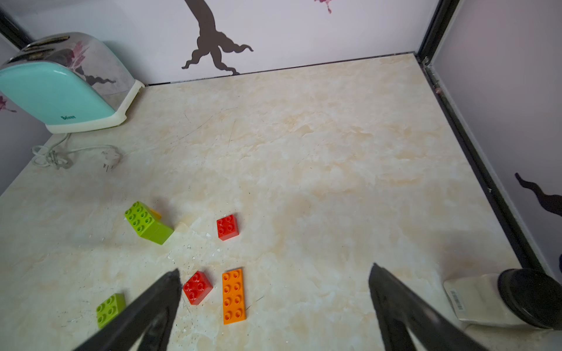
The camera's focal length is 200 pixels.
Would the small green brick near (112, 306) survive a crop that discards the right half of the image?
yes
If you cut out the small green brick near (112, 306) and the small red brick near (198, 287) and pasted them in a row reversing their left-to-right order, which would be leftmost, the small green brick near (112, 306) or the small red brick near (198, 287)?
the small red brick
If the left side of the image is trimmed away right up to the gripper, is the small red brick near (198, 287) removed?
yes
